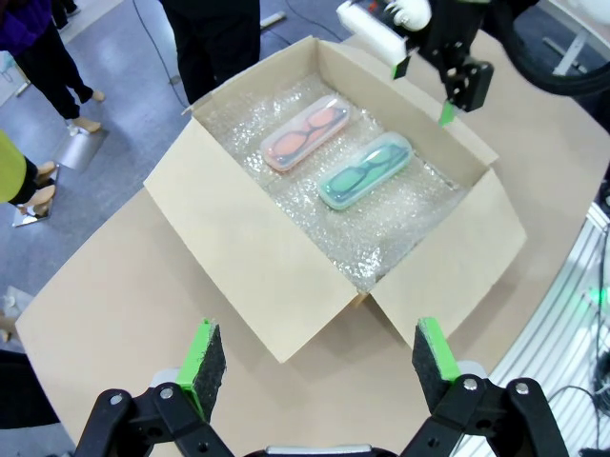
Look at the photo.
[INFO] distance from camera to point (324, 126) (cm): 53.9
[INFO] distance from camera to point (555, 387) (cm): 52.0
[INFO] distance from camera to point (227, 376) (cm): 44.4
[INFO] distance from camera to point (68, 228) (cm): 154.3
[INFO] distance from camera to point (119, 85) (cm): 188.6
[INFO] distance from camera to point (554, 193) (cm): 51.2
